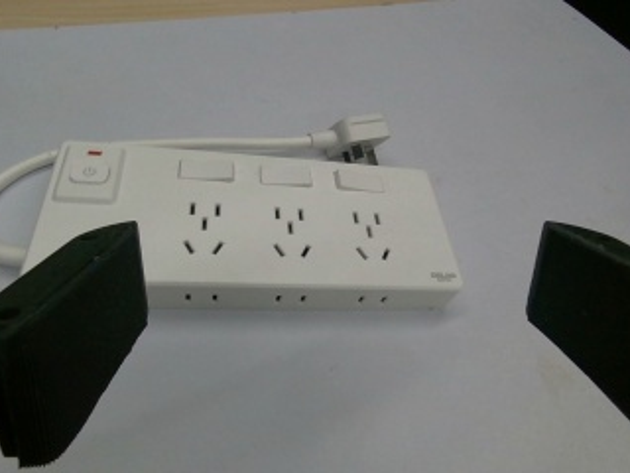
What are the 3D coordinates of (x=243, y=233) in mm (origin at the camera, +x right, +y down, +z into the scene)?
(-37, -2, 217)

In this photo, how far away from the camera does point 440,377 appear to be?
22.3cm

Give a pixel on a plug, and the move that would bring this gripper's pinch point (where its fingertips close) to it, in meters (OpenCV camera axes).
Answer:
(361, 133), offset (0.020, -0.067, 0.156)

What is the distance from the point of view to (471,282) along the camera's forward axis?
0.261 metres

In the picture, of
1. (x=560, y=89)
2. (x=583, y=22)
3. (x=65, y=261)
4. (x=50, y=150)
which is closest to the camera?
(x=65, y=261)

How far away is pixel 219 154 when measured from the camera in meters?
0.242

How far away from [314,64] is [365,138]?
122 millimetres

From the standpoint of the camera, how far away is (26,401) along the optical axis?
0.061 meters

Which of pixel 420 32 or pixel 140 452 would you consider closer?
pixel 140 452

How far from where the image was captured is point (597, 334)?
8.2 cm

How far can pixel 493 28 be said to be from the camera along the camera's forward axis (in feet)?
1.523

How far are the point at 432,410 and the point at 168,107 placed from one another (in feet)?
0.811

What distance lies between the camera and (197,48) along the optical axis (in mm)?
331

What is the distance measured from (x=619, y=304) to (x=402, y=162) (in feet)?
0.785

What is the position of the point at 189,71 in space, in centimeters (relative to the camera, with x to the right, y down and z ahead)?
(-9.3, -12.2, 31.4)

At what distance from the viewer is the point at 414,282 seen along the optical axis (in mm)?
223

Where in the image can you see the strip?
[241, 231]

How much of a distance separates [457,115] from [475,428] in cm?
24.6

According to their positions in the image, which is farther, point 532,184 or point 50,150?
point 532,184

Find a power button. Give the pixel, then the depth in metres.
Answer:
(91,176), 0.213 metres
